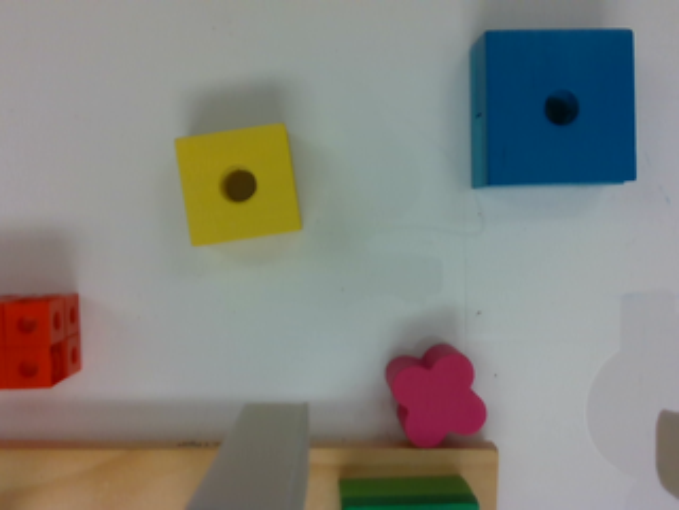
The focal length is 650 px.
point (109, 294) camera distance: 32 centimetres
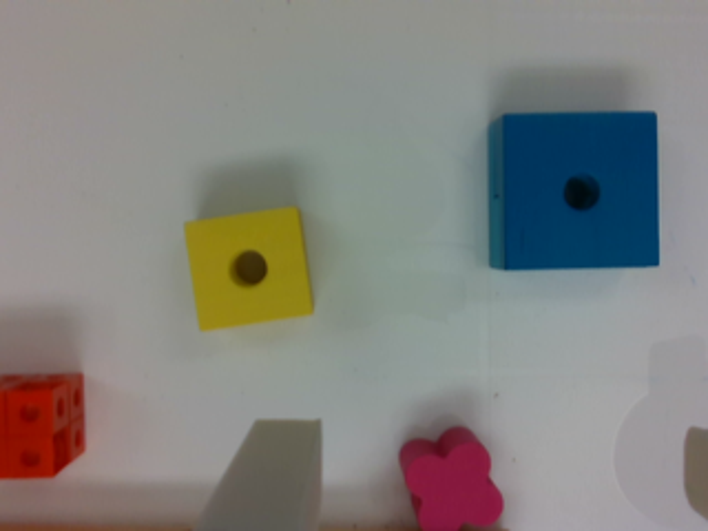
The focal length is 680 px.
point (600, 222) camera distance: 30 centimetres
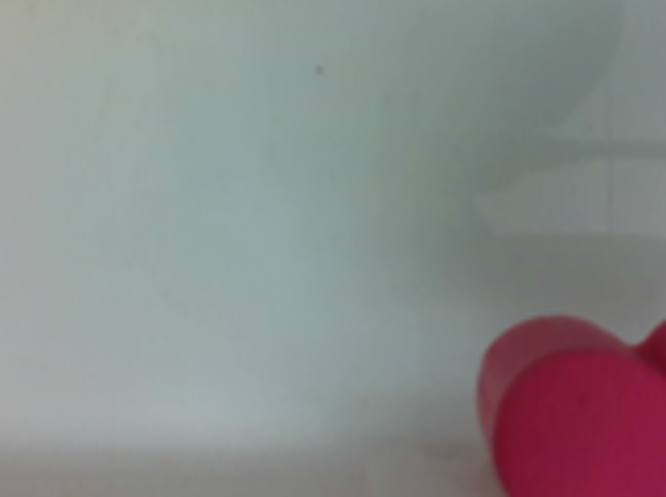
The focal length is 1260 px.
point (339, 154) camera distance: 19 centimetres
